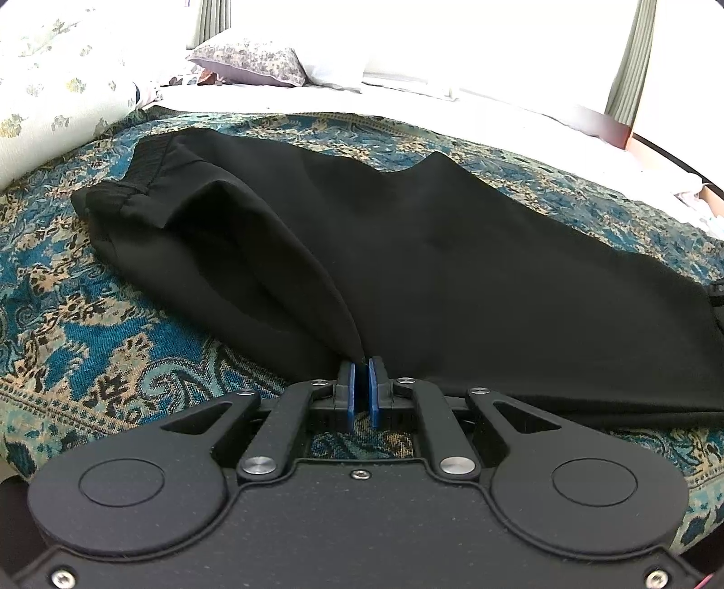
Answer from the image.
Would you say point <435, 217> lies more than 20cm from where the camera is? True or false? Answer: true
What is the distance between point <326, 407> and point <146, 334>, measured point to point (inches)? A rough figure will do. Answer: 5
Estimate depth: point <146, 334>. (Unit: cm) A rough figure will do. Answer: 17
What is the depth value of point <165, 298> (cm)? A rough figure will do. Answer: 17
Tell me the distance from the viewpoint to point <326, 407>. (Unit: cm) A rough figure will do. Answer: 10
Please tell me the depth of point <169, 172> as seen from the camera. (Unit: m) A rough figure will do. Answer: 0.25
